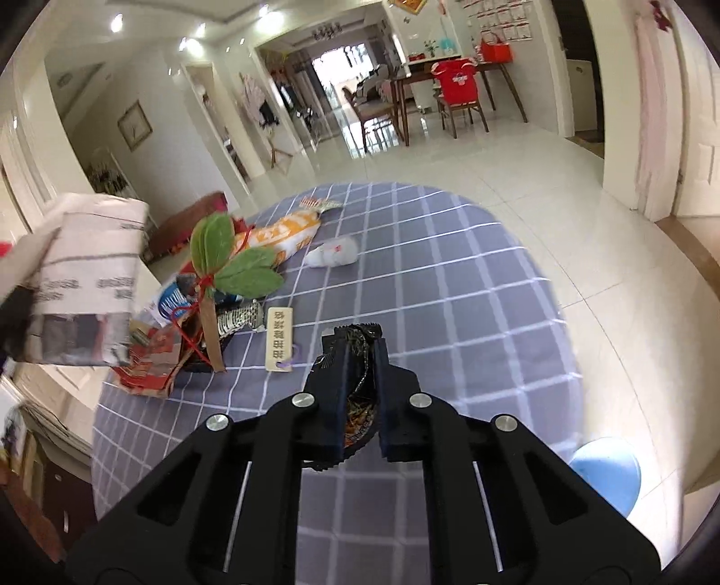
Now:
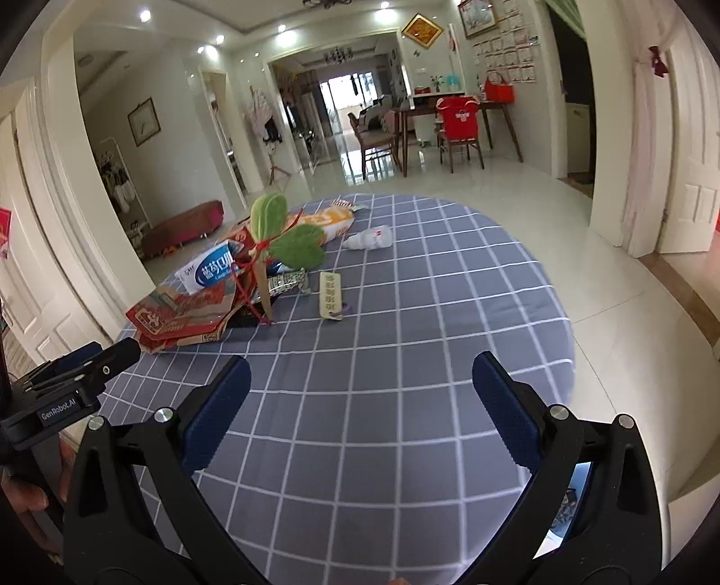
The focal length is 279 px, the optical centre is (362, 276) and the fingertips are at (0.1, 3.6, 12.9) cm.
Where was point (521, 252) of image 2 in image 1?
[522, 263]
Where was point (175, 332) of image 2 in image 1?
[141, 379]
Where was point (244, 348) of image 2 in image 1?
[200, 398]
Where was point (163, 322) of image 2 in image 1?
[136, 362]
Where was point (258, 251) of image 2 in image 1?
[202, 288]
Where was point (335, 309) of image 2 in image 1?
[283, 358]
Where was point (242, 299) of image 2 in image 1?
[189, 348]
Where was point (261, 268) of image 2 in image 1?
[208, 307]
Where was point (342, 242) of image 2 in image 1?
[305, 256]
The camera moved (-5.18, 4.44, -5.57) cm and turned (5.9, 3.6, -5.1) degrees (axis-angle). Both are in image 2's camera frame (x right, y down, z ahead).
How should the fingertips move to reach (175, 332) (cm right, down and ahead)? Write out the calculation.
In image 1: (141, 379)
Lens distortion: too large to triangulate
Depth ≈ 23.4 cm
Right of the camera ≈ -19.2 cm
Down from the camera ≈ 5.7 cm
Offset = (right, down, depth) - fingertips = (-19.2, 5.7, 23.4) - (0.1, 3.6, 12.9) = (-19.3, 2.1, 10.5) cm
Between the fingers? no
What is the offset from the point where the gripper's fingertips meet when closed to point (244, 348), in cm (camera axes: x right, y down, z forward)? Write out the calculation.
In image 1: (200, 398)
Lens distortion: too large to triangulate
Depth ≈ 22.4 cm
Right of the camera ≈ -10.5 cm
Down from the camera ≈ 6.4 cm
Offset = (right, down, depth) - fingertips = (-10.5, 6.4, 22.4) - (0.1, 3.6, 12.9) = (-10.6, 2.8, 9.5) cm
Between the fingers? no
